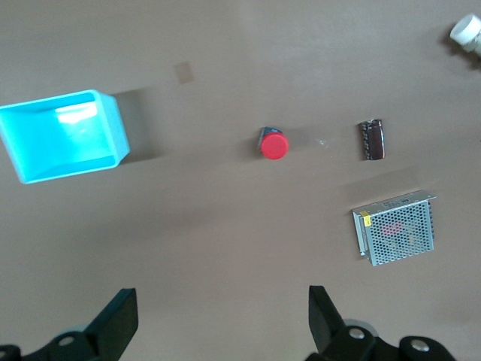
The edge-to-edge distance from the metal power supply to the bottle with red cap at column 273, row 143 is 17.8 centimetres.
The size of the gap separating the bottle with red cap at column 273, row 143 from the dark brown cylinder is 13.2 centimetres.
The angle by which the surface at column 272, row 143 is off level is 4 degrees.
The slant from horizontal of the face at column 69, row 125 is 1 degree.
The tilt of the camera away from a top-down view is 16 degrees.
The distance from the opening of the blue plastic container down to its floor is 7.1 centimetres.
